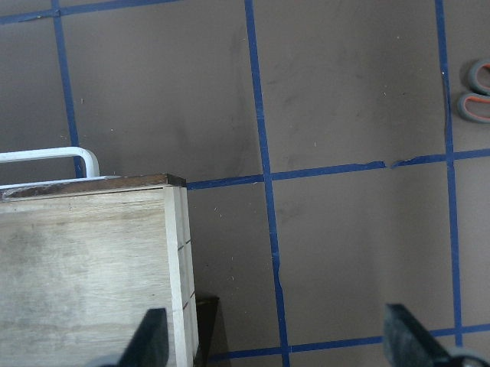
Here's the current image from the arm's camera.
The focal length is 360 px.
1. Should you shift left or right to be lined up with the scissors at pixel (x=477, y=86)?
The scissors at pixel (x=477, y=86) lies to the gripper's right.
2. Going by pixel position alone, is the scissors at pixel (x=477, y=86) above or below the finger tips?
In the image, the scissors at pixel (x=477, y=86) is above the finger tips.
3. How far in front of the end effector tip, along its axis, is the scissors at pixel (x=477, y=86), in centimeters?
The along-axis distance from the fingertips to the scissors at pixel (x=477, y=86) works out to 30.0 centimeters.
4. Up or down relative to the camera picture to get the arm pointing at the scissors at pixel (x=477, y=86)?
In the camera picture, the vertical way to aim at the scissors at pixel (x=477, y=86) is up.
